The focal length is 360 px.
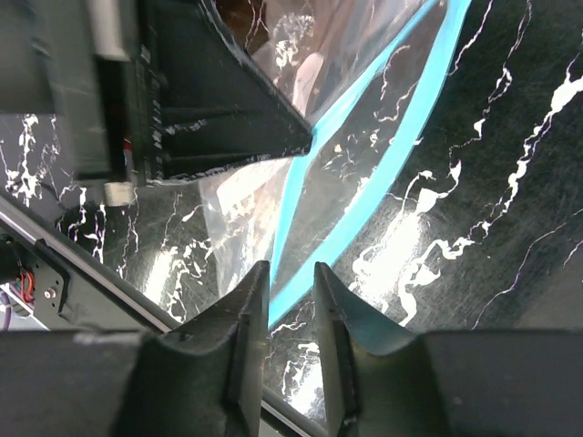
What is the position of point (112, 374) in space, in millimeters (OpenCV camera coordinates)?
(-16, 14, 32)

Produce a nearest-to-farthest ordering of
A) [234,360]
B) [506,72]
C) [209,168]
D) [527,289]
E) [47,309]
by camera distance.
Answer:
[234,360] → [209,168] → [506,72] → [527,289] → [47,309]

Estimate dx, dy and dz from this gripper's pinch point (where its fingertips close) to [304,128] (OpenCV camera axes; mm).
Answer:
(6, -64, 20)

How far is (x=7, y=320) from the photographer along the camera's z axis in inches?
21.30

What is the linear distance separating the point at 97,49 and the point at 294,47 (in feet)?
0.70

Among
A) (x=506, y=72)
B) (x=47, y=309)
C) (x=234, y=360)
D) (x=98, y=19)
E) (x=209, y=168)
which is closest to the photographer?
(x=234, y=360)

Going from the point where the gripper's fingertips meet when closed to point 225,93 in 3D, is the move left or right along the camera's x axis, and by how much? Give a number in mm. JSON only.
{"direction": "left", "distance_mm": 25}

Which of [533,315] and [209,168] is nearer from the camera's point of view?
[209,168]

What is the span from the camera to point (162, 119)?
132 millimetres

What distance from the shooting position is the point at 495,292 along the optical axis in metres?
0.27

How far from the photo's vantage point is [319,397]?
35.6 cm

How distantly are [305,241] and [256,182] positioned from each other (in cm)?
7.0

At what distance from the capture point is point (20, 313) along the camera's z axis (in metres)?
0.53

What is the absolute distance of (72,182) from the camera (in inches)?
16.59

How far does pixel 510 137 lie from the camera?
0.24 meters

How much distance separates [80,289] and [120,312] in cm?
7.1

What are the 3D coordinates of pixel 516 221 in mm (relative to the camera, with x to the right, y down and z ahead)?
(157, -1, 251)

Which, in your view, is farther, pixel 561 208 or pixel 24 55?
pixel 561 208

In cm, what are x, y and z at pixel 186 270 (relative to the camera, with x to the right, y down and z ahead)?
(-11.7, 5.2, 38.4)

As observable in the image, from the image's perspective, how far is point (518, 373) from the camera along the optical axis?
0.103 ft

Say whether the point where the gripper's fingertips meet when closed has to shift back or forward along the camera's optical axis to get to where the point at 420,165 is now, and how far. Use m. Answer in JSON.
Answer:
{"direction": "forward", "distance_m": 0.118}

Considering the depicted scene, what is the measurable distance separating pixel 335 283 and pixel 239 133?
79 mm

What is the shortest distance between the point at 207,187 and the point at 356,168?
14.8cm

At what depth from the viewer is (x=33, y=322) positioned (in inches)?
20.52

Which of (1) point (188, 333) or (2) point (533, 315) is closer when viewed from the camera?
(1) point (188, 333)

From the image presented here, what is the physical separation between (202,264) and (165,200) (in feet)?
0.25

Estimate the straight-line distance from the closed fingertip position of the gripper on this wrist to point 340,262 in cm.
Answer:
16.8
